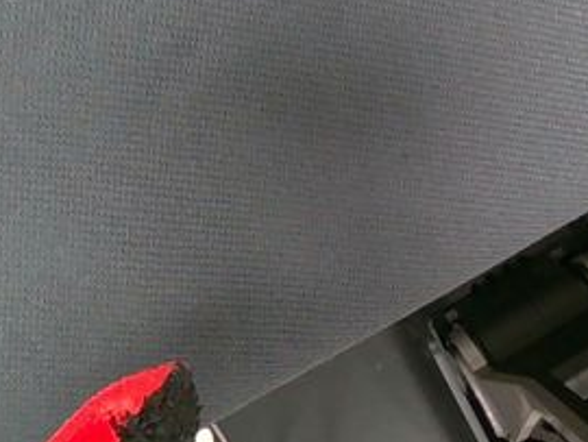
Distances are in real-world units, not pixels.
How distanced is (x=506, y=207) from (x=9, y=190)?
76 millimetres

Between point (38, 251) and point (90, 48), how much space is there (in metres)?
0.030

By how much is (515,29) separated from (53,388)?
0.089 metres

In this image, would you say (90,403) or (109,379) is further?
(109,379)

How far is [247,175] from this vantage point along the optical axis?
0.130 meters

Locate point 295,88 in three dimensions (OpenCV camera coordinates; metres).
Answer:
(0.000, -0.020, 0.127)

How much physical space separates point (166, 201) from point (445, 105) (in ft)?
0.147

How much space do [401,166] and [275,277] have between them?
26mm

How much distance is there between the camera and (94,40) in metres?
0.121

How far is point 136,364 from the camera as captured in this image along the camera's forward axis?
0.137 meters

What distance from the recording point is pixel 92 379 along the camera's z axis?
0.136 m

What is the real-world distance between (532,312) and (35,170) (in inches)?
26.83

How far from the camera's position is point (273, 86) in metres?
0.127

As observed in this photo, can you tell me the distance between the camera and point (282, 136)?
0.424ft

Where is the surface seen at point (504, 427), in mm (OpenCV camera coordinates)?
(195, 193, 772)

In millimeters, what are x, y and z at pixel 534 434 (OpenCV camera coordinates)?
(215, 192, 739)

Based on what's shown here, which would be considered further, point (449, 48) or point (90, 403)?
point (449, 48)

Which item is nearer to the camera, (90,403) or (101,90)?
(90,403)

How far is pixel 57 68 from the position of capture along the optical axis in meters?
0.121

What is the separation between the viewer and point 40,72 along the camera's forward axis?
121mm

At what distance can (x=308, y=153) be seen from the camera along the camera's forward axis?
0.430ft
